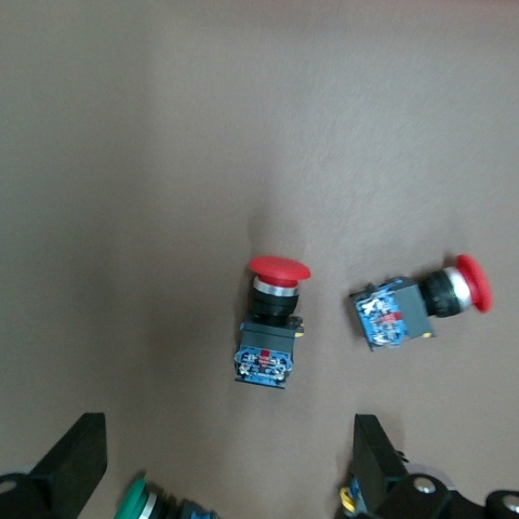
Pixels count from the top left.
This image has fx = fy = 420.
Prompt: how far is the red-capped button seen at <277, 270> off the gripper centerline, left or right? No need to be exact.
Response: Approximately 2 cm to the right.

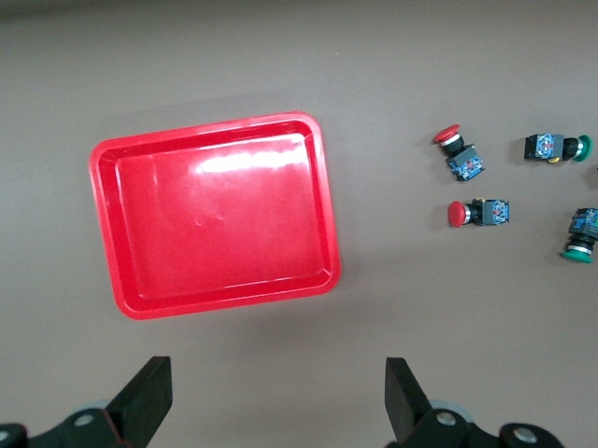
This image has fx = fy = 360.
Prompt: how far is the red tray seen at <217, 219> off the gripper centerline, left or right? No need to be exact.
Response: Approximately 12 cm to the left.

